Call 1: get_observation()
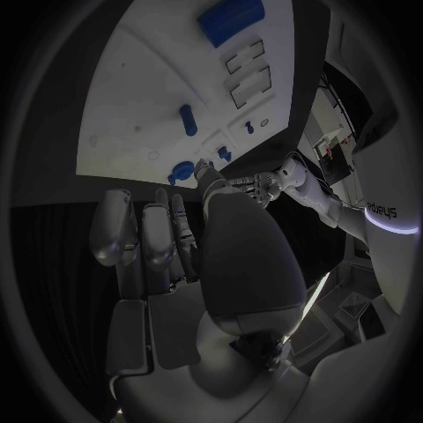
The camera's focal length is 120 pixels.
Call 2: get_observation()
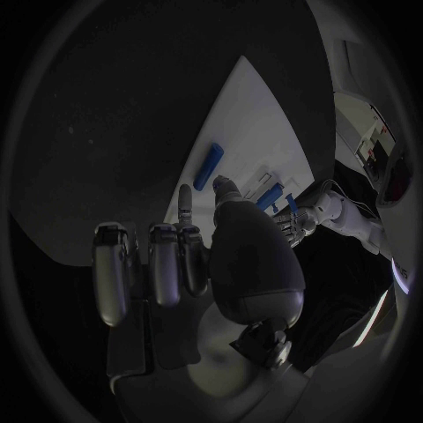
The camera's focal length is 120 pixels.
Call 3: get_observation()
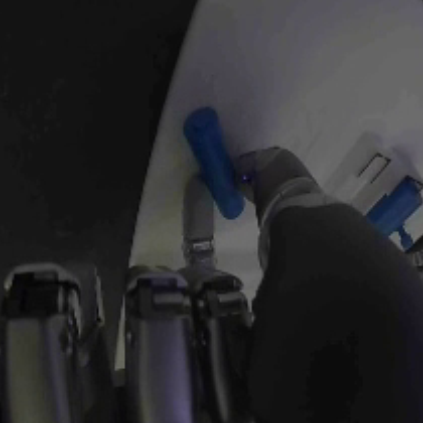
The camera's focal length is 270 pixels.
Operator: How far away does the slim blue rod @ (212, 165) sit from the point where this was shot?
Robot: 0.120 m
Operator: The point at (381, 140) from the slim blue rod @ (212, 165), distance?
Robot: 0.115 m
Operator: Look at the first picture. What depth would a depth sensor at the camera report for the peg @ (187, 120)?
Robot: 0.137 m
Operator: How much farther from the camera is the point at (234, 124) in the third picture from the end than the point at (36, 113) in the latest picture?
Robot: 0.122 m
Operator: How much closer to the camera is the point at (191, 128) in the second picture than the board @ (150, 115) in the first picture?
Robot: 0.023 m
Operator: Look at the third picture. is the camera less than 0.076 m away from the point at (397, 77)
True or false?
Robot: False
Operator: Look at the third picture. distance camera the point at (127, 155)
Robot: 0.127 m
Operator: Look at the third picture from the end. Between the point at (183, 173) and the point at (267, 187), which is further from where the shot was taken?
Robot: The point at (267, 187)
